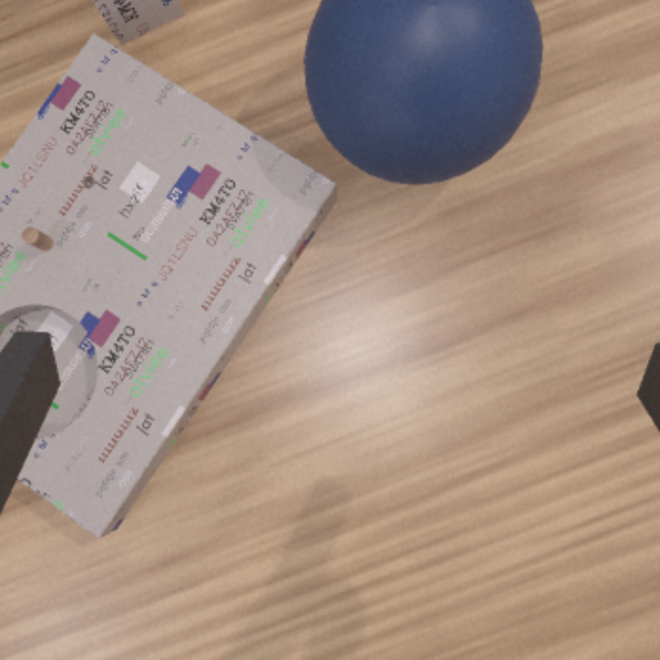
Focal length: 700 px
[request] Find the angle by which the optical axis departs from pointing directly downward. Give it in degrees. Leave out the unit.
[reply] 6
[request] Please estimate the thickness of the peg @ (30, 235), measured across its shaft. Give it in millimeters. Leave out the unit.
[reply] 5
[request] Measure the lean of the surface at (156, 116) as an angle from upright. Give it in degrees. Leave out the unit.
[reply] 90
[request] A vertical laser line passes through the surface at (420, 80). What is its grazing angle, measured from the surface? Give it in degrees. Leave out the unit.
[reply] 55
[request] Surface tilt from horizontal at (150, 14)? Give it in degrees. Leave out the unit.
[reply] 90
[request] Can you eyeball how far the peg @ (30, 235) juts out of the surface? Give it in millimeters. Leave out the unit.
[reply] 11
